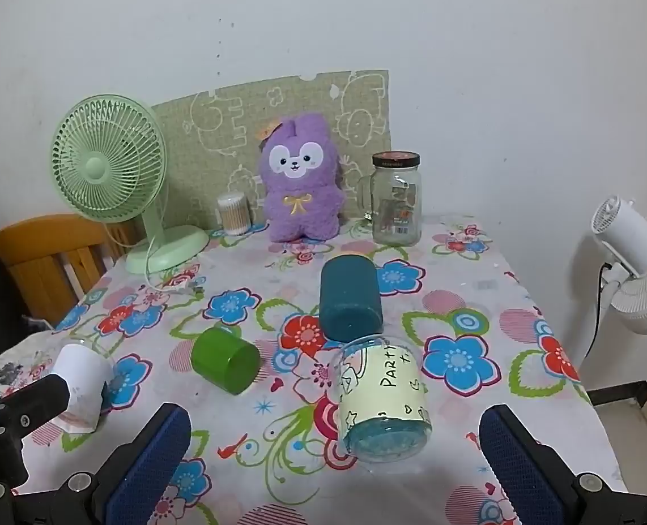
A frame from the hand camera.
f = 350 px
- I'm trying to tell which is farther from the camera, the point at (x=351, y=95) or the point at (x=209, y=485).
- The point at (x=351, y=95), it's more distant.
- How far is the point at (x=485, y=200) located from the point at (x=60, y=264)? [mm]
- About 1069 mm.
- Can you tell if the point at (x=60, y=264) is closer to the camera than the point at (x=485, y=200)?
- no
